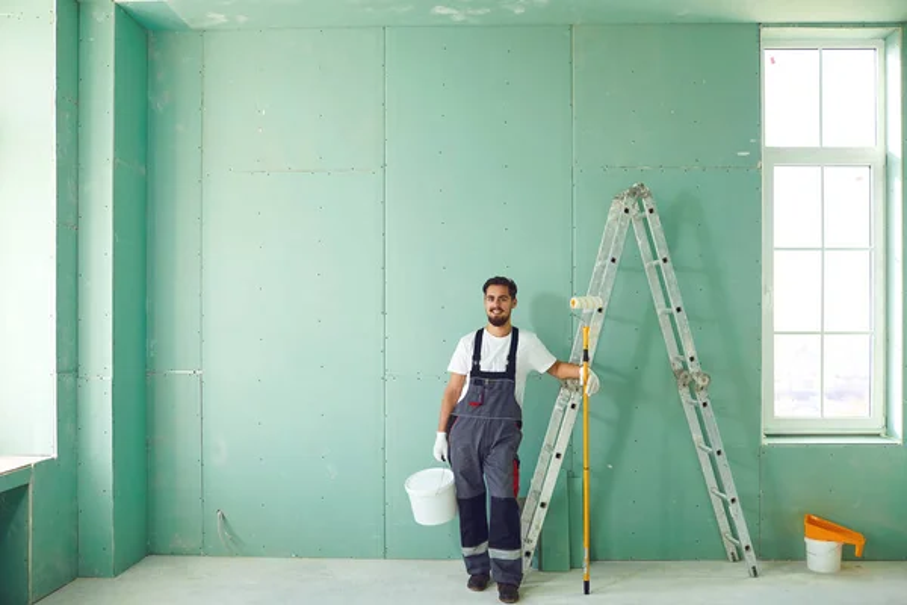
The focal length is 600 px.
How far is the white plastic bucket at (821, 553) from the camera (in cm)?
318.0
